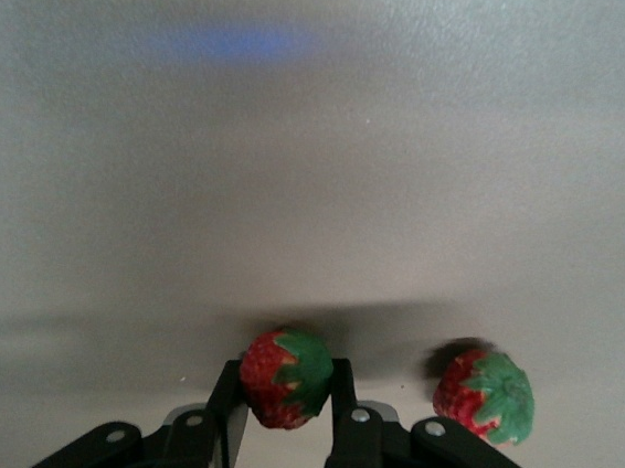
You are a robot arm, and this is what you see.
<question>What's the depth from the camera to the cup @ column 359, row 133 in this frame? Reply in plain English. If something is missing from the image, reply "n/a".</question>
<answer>n/a</answer>
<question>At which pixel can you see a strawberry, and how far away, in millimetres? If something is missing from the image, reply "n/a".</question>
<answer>column 284, row 378, 136 millimeters</answer>
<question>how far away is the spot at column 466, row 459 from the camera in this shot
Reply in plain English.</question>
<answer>The camera is separated from the spot at column 466, row 459 by 97 millimeters.</answer>
